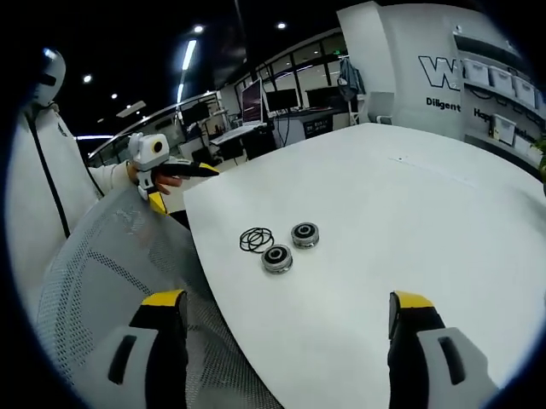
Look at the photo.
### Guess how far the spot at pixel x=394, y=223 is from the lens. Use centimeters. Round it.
26 centimeters

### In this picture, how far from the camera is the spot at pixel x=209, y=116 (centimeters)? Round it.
325 centimeters

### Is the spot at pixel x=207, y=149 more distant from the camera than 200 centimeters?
yes

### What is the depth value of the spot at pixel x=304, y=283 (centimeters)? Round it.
21 centimeters

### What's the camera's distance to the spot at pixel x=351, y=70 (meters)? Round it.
1.73 meters

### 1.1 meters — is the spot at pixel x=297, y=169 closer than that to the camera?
yes

